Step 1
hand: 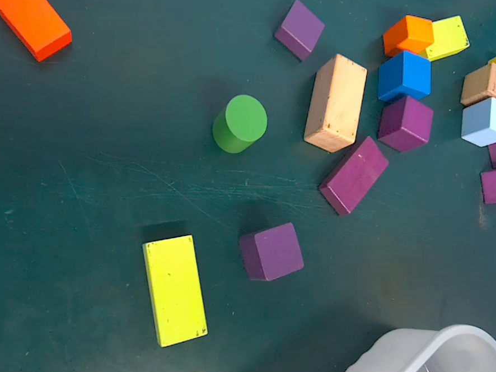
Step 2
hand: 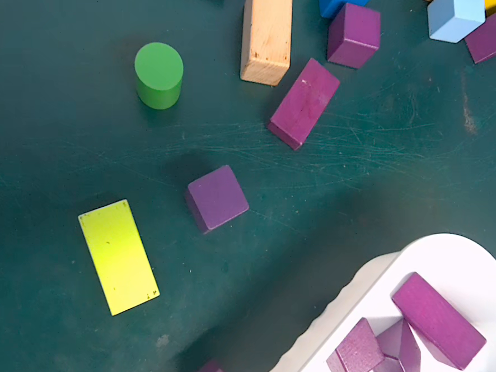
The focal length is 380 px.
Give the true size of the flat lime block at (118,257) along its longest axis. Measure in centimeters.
About 5.8 centimeters

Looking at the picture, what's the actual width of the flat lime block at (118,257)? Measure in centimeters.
About 2.9 centimeters

